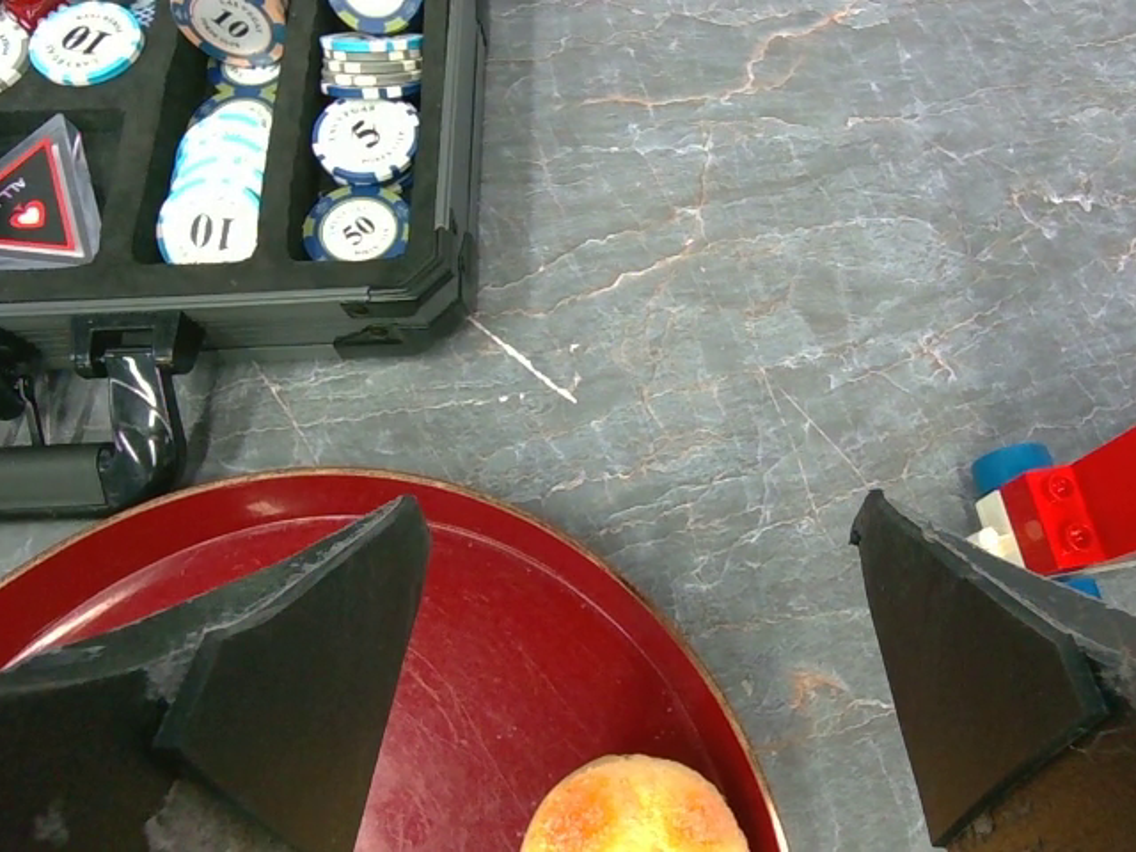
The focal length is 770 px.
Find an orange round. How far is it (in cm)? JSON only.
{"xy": [634, 803], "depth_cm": 21.2}
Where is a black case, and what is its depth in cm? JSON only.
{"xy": [118, 318], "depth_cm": 25.2}
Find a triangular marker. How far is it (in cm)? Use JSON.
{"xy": [18, 222], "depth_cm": 26.4}
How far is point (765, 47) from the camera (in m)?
0.368
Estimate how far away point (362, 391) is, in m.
0.297
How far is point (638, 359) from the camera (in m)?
0.305
